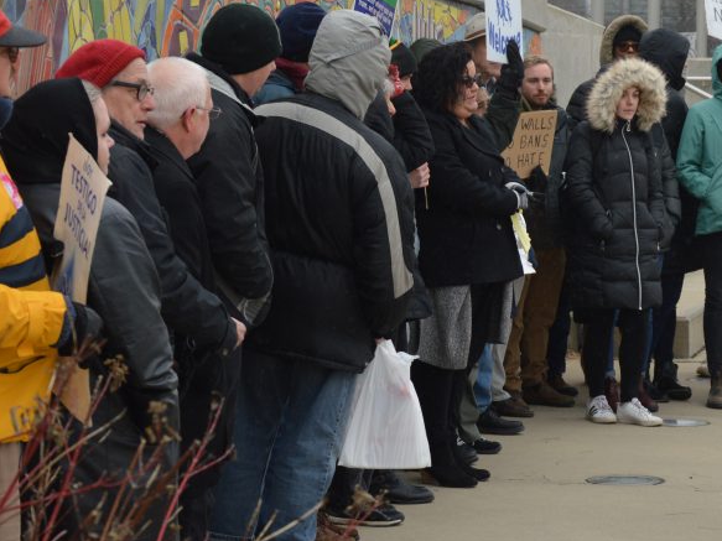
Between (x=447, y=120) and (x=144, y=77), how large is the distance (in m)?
3.48

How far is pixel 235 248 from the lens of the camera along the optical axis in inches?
211

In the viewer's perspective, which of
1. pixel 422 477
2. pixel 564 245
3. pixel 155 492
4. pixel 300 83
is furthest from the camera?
pixel 564 245

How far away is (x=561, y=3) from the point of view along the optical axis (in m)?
57.5

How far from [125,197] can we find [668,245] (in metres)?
5.75

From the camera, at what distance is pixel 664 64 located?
10613 millimetres

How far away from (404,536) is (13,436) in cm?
341

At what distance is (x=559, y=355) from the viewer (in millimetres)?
10691

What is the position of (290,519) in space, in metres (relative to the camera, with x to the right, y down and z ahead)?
(-0.24, 0.85, 5.90)

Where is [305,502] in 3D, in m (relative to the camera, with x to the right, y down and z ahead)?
(-0.19, 0.80, 5.96)

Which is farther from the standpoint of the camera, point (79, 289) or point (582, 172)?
point (582, 172)

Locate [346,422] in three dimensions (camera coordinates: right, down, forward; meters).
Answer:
(-0.05, 0.54, 6.09)

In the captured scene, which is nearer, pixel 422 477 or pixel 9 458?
pixel 9 458

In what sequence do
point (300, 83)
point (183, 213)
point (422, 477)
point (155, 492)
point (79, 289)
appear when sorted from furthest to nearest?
1. point (422, 477)
2. point (300, 83)
3. point (183, 213)
4. point (79, 289)
5. point (155, 492)

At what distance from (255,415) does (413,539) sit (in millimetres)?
1409

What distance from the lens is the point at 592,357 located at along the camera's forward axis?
995 centimetres

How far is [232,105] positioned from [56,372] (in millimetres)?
2905

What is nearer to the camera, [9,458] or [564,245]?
[9,458]

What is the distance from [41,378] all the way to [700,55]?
27204 mm

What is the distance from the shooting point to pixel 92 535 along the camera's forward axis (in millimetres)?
2478

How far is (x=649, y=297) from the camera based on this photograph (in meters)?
9.56

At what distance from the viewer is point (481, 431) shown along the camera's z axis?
9.68 m

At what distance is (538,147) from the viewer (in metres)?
9.14
